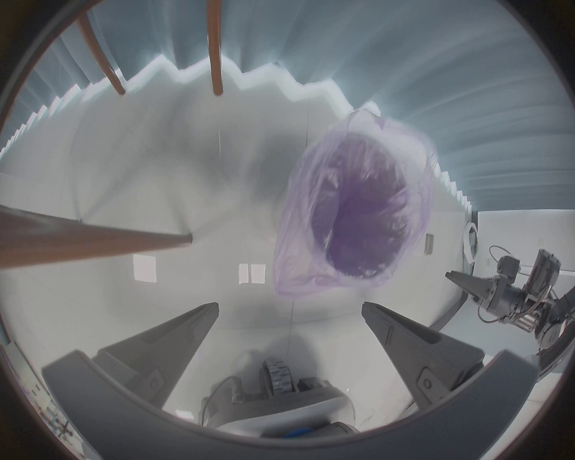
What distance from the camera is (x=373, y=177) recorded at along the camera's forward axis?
253 mm

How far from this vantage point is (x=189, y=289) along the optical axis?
0.329 meters

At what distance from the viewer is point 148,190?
30.0cm

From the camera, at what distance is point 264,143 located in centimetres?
39.4

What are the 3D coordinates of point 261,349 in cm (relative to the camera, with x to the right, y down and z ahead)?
(-7.6, 35.7, 39.1)

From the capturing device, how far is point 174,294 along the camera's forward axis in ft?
1.032

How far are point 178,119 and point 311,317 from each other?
701 millimetres

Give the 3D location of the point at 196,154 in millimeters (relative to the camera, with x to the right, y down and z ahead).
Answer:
(-232, -193, 340)

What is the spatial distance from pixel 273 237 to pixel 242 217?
0.097 m

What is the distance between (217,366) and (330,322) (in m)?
0.388

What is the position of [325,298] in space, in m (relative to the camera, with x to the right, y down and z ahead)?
(0.124, 0.217, 0.465)

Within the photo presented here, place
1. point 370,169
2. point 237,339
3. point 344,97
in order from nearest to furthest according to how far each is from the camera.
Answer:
point 370,169 < point 237,339 < point 344,97

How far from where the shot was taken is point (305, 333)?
17.45 inches

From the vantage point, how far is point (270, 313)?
0.402m

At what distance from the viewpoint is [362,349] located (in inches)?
21.42

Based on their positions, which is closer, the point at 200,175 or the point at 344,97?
the point at 200,175

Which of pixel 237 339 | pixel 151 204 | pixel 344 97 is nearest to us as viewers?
pixel 151 204

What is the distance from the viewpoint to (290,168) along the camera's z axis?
421 mm

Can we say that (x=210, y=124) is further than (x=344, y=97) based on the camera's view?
No

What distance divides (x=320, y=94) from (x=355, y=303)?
30.56 inches

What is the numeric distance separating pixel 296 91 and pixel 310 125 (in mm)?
142

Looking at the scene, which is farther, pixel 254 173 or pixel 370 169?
pixel 254 173

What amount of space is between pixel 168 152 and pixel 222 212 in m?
0.220
